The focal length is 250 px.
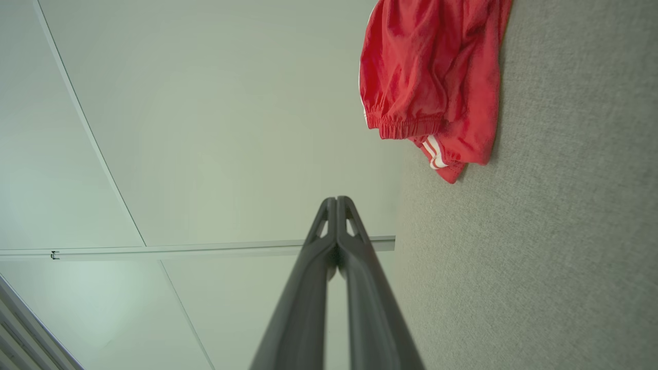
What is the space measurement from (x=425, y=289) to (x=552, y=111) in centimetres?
23.2

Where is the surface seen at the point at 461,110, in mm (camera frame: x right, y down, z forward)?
(97, -53, 184)

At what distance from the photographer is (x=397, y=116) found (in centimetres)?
19.1

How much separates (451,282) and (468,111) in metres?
0.157

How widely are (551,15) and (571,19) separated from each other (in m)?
0.012

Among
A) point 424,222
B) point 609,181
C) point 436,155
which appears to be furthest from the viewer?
point 424,222

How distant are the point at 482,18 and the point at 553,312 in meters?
0.183

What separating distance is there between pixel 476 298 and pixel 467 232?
54mm

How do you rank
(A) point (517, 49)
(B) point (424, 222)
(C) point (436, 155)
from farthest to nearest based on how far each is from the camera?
(B) point (424, 222) → (C) point (436, 155) → (A) point (517, 49)

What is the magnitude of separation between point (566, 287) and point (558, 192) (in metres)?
0.052

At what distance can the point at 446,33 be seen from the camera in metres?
0.170

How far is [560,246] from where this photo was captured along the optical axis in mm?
132

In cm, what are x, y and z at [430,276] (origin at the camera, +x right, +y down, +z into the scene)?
(11.3, 10.3, 28.0)

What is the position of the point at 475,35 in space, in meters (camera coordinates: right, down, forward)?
(0.096, -0.098, 0.163)

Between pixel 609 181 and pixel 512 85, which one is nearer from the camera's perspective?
pixel 609 181

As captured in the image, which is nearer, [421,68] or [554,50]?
[554,50]

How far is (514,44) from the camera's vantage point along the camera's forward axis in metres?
0.145

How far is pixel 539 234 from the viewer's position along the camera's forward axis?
0.471 ft

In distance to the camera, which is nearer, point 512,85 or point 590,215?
point 590,215

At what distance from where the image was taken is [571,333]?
0.131 meters

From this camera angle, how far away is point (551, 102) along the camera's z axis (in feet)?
0.422

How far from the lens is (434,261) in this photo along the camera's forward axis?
0.266 metres

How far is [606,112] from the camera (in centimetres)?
10.5
